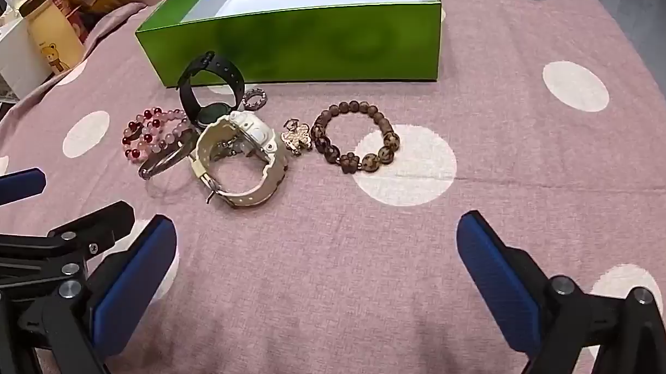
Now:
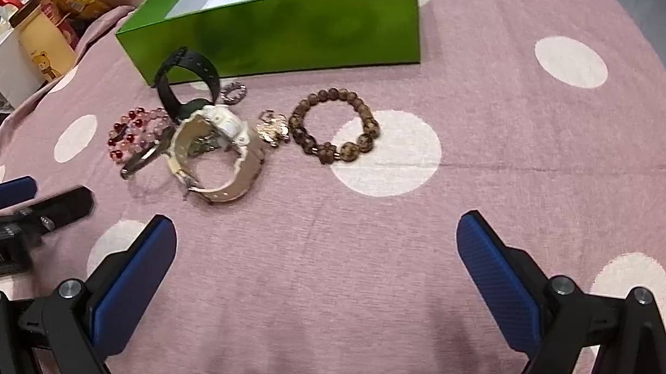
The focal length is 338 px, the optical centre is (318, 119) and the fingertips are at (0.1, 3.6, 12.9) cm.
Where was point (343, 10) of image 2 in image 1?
[363, 26]
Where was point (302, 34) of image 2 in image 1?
[322, 45]
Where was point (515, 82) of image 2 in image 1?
[524, 104]
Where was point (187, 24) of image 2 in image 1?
[209, 28]
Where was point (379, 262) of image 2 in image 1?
[400, 266]
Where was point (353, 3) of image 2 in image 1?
[373, 19]
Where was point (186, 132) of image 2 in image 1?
[209, 136]
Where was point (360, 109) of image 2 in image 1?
[381, 122]
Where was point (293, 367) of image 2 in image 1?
[315, 365]
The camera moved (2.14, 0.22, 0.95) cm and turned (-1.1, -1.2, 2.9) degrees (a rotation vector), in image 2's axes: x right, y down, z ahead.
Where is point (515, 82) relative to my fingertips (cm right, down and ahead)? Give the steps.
Same point in image 1: (524, 104)
Lens distortion: too large to triangulate
Estimated depth ≈ 22.4 cm
Right of the camera ≈ 15.0 cm
Down from the camera ≈ -2.8 cm
From the fingertips = (right, down, depth) − fingertips = (15.0, -2.8, 22.4) − (0.1, 3.6, 12.9) = (14.9, -6.4, 9.5) cm
Is that point where the fingertips would close? no
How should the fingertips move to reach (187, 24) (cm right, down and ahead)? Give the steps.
Same point in image 1: (209, 28)
Lens distortion: too large to triangulate
Estimated depth ≈ 25.8 cm
Right of the camera ≈ -10.8 cm
Down from the camera ≈ -7.9 cm
From the fingertips = (right, down, depth) − fingertips = (-10.8, -7.9, 25.8) − (0.1, 3.6, 12.9) = (-10.9, -11.5, 12.9) cm
Is that point where the fingertips would close? no
